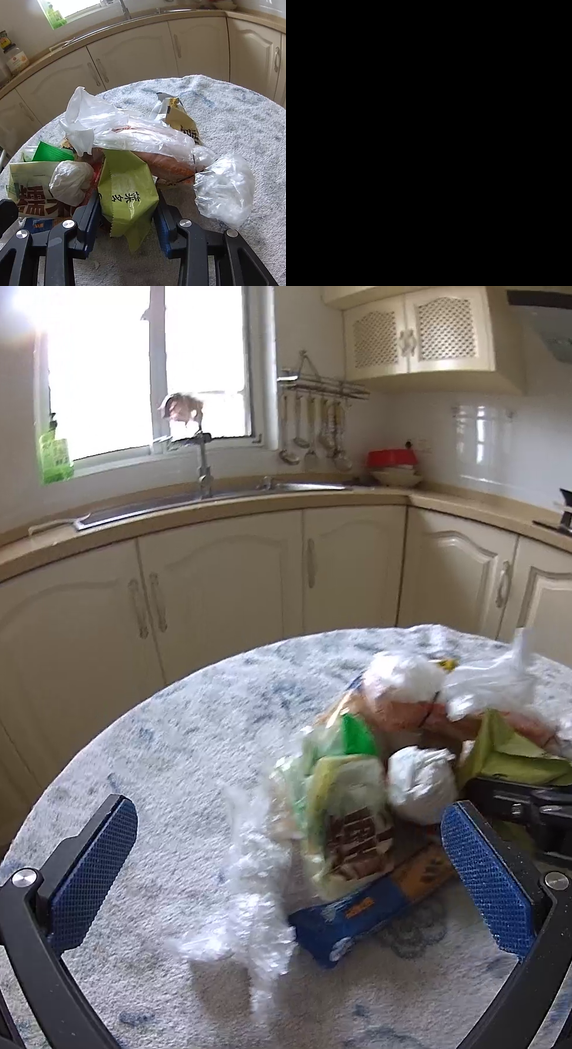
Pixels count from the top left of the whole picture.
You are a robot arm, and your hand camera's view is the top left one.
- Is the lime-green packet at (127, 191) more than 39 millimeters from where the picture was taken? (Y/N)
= Y
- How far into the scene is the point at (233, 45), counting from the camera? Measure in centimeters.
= 76.0
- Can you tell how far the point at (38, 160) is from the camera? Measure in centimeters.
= 12.3
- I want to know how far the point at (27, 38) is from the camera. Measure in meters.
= 0.787
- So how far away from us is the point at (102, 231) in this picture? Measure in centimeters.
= 12.4
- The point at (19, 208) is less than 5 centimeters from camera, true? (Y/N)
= N
